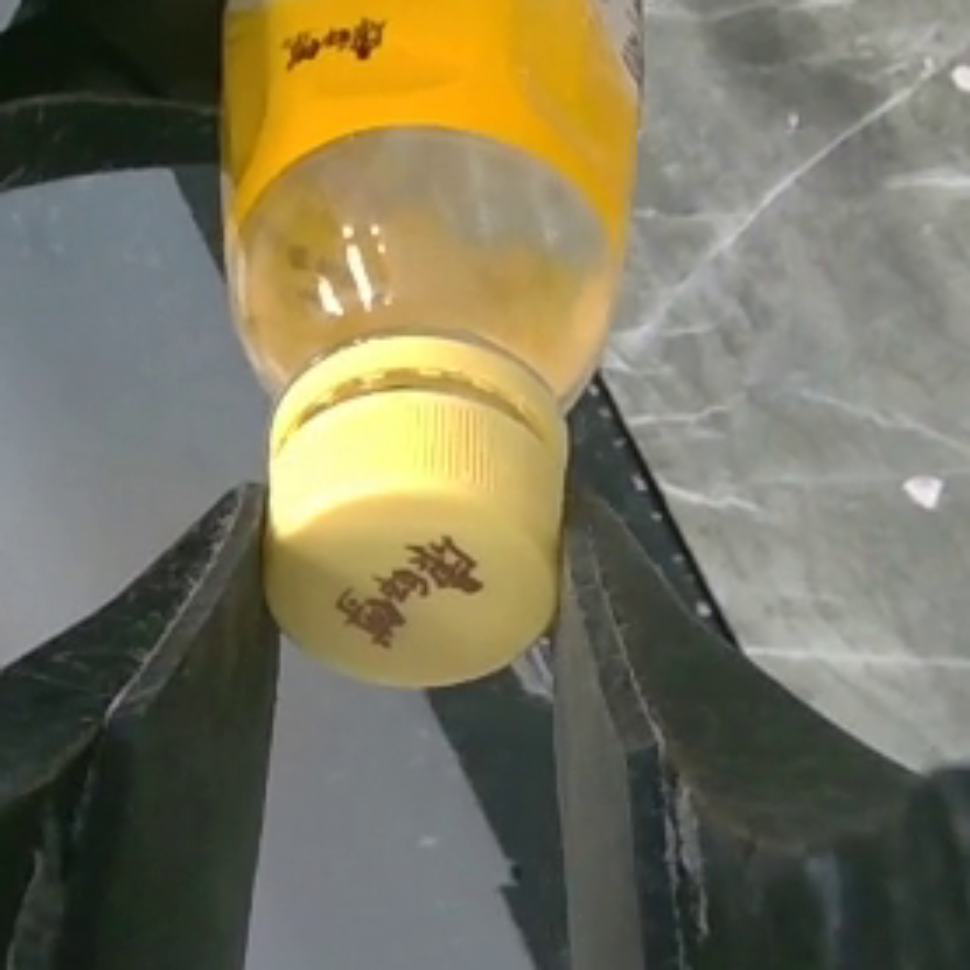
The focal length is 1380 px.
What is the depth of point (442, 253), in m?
0.16
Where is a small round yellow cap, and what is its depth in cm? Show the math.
Location: (414, 442)
Edge pixels: (409, 685), (422, 338)
Size in pixels = sqrt((422 - 409)^2 + (685 - 338)^2) = 347 px
Real size: about 3.5 cm
Depth = focal length * real size / size in pixels = 1380 * 3.5 / 347 = 13.9 cm
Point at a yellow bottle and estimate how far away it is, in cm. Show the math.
Location: (428, 22)
Edge pixels: (229, 238), (625, 238)
Size in pixels = 625 - 229 = 396 px
Real size: about 4.9 cm
Depth = focal length * real size / size in pixels = 1380 * 4.9 / 396 = 17.1 cm
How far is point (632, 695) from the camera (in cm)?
9.0
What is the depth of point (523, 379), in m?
0.14
